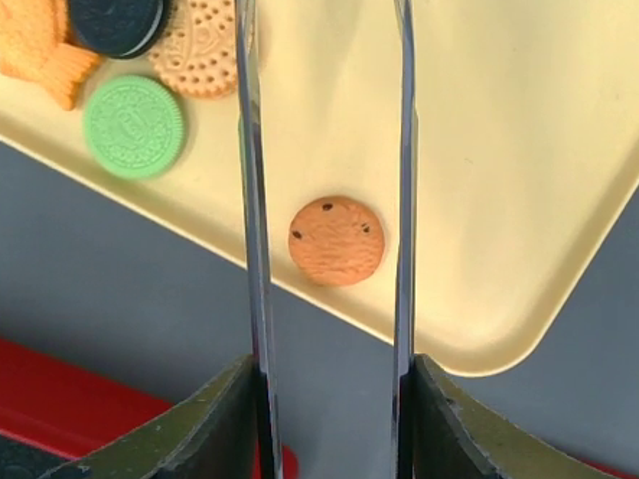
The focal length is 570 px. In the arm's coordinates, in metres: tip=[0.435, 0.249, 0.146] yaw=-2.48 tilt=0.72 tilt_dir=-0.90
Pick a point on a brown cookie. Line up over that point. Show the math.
Brown cookie: pixel (336, 233)
Spot straight below the gripper: (338, 293)
Gap right in the picture ≈ -0.001 m
Gap up in the picture ≈ 0.028 m
Picture right, in the arm's axes = (cos(yaw), sin(yaw)) = (cos(-2.48), sin(-2.48)) = (-0.789, -0.614)
Picture up, in the arm's axes = (-sin(yaw), cos(yaw)) = (0.614, -0.789)
Move = gap right · picture right + gap up · picture up = -0.001 · (-0.789, -0.614) + 0.028 · (0.614, -0.789) = (0.018, -0.021) m
Goal = tip + move = (0.435, 0.249) + (0.018, -0.021) = (0.453, 0.228) m
Length of the move = √(0.018² + (-0.021)²) = 0.028 m
Lined up before moving (within 0.02 m)? 0.028 ≥ 0.02, so no
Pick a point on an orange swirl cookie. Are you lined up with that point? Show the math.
Orange swirl cookie: pixel (192, 59)
Spot straight below the gripper: (338, 293)
Gap right in the picture ≈ -0.061 m
Gap up in the picture ≈ 0.101 m
Picture right, in the arm's axes = (cos(yaw), sin(yaw)) = (cos(-2.48), sin(-2.48)) = (-0.789, -0.614)
Picture up, in the arm's axes = (-sin(yaw), cos(yaw)) = (0.614, -0.789)
Move = gap right · picture right + gap up · picture up = -0.061 · (-0.789, -0.614) + 0.101 · (0.614, -0.789) = (0.110, -0.042) m
Goal = tip + move = (0.435, 0.249) + (0.110, -0.042) = (0.545, 0.207) m
Length of the move = √(0.110² + (-0.042)²) = 0.118 m
Lined up (within 0.02 m)? 0.118 ≥ 0.02, so no
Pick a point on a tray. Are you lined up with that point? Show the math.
Tray: pixel (567, 49)
Spot straight below the gripper: (338, 293)
Gap right in the picture ≈ 0.100 m
Gap up in the picture ≈ 0.109 m
Picture right, in the arm's axes = (cos(yaw), sin(yaw)) = (cos(-2.48), sin(-2.48)) = (-0.789, -0.614)
Picture up, in the arm's axes = (-sin(yaw), cos(yaw)) = (0.614, -0.789)
Move = gap right · picture right + gap up · picture up = 0.100 · (-0.789, -0.614) + 0.109 · (0.614, -0.789) = (-0.012, -0.147) m
Goal = tip + move = (0.435, 0.249) + (-0.012, -0.147) = (0.423, 0.102) m
Length of the move = √((-0.012)² + (-0.147)²) = 0.147 m
Lined up (within 0.02 m)? 0.147 ≥ 0.02, so no
